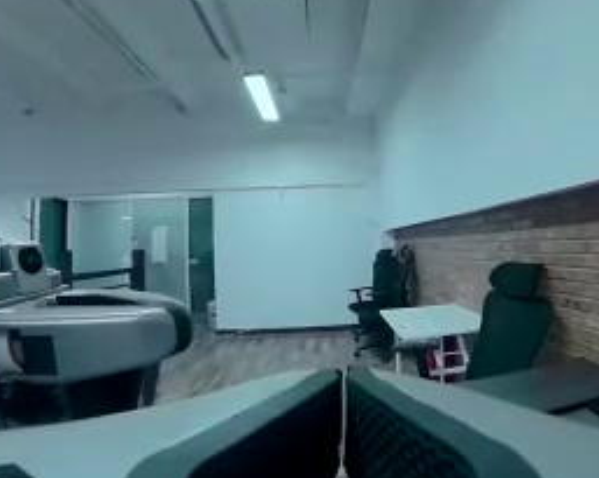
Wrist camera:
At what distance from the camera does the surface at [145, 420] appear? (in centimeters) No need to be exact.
8 centimeters

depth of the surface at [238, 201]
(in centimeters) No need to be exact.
488 centimeters

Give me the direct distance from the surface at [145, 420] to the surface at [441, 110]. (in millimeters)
2459 millimeters

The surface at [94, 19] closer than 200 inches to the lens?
yes

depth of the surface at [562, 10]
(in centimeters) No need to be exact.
85 centimeters

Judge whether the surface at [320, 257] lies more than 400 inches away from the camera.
no

